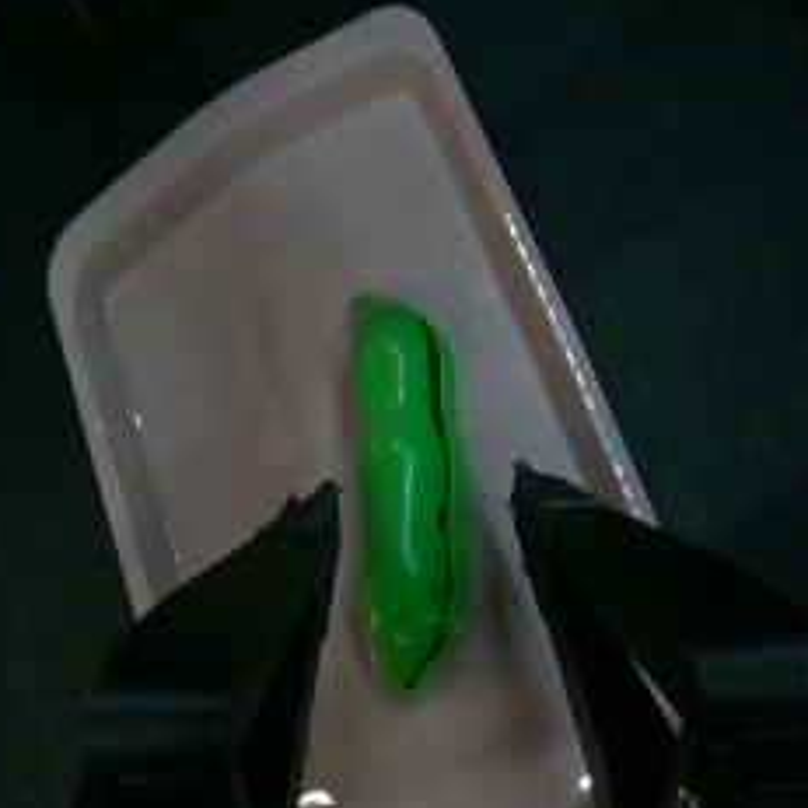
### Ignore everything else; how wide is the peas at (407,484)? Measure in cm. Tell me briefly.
The peas at (407,484) has a width of 3.0 cm.

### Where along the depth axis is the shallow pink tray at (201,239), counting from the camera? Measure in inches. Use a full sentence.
In this image, the depth of the shallow pink tray at (201,239) is roughly 8.4 in.

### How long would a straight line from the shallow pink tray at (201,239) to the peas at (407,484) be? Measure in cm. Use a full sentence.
A string stretched from the shallow pink tray at (201,239) to the peas at (407,484) would measure 11.8 cm.

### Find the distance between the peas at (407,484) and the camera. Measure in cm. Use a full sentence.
Along the camera's viewing axis, the peas at (407,484) is 15.9 cm out.

